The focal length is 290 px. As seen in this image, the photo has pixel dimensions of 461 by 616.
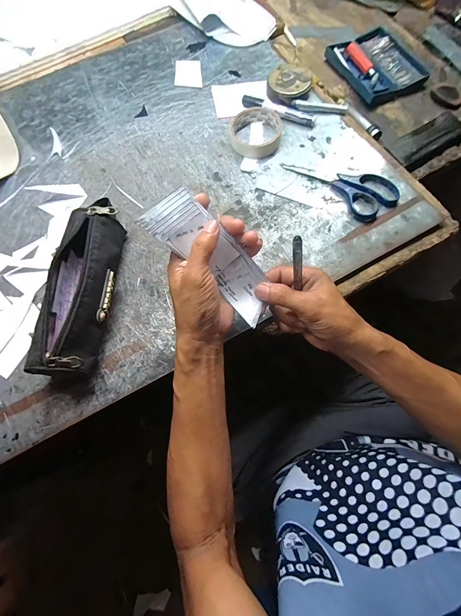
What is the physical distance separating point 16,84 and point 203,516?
79.3 cm

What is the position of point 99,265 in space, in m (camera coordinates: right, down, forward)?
(-0.165, -0.053, 0.360)

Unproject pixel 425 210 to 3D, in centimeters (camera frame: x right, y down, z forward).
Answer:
(27.9, -14.0, 41.0)

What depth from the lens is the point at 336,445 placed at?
43.5 cm

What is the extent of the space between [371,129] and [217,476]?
56.3cm

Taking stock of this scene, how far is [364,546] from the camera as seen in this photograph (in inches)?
10.07

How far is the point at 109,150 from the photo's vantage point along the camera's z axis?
1.590 feet

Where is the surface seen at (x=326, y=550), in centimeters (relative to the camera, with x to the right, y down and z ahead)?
(8.8, 22.1, 26.2)

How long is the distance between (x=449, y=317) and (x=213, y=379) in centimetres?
144.9

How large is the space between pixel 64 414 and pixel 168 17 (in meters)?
0.77

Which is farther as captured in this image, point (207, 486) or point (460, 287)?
point (460, 287)

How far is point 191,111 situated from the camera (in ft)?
1.67

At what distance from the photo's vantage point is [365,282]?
0.39 m

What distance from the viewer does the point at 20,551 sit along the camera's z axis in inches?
41.69

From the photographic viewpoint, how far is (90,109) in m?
0.52

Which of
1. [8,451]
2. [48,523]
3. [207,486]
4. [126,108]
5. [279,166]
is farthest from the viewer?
[48,523]

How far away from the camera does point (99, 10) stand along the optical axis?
22.48 inches

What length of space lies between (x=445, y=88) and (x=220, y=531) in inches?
30.93

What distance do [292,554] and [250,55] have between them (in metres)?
0.76

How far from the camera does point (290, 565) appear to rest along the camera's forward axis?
0.785 feet

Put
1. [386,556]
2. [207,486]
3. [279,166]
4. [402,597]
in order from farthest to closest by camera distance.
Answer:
[279,166]
[207,486]
[386,556]
[402,597]

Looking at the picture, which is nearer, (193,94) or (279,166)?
(279,166)

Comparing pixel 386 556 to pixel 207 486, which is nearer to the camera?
pixel 386 556
